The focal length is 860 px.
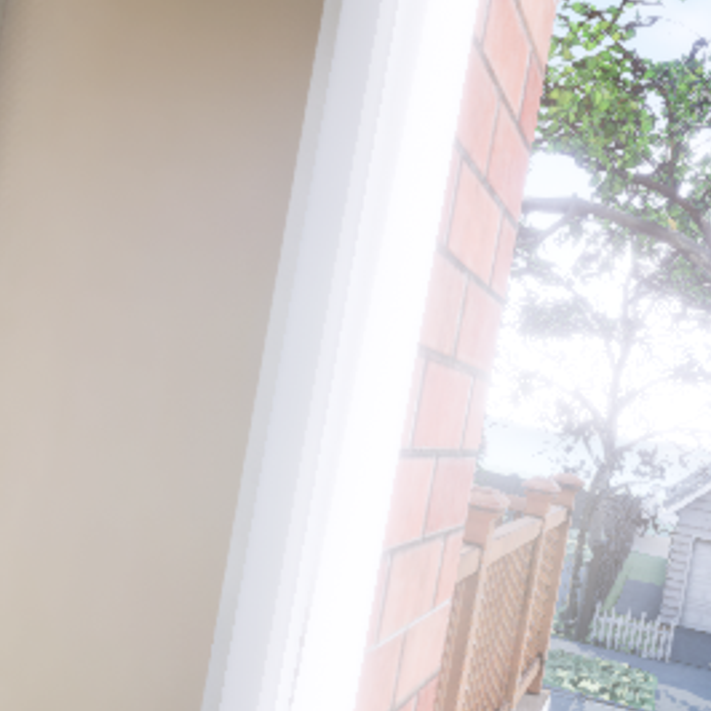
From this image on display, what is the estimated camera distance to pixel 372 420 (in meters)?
0.87

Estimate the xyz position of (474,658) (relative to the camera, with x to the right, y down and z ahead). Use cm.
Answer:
(38, 95, 258)

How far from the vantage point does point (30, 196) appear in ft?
5.45

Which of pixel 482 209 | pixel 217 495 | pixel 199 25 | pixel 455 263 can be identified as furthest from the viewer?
pixel 199 25

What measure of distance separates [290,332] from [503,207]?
578 millimetres

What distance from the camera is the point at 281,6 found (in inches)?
59.6

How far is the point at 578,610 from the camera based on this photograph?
21021 millimetres

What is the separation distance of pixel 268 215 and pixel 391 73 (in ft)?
2.14

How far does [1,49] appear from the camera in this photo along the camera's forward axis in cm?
172

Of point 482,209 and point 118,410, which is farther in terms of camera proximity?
point 118,410

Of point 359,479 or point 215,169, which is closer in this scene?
point 359,479

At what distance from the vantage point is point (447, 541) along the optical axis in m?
1.30

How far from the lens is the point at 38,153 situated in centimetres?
166

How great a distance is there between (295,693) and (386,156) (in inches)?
21.3

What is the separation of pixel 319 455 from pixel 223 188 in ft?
2.66

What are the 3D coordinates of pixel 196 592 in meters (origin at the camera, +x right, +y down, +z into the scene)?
(-0.26, 0.40, 1.45)

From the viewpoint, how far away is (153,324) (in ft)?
5.05

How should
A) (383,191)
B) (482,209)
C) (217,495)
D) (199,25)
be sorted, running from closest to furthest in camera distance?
(383,191)
(482,209)
(217,495)
(199,25)

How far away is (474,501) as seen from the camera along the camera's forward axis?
7.63 ft

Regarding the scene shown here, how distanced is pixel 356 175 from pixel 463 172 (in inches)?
11.6

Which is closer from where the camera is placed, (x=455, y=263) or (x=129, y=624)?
(x=455, y=263)

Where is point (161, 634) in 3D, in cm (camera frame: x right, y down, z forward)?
(-32, 48, 147)

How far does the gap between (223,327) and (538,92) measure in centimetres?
65
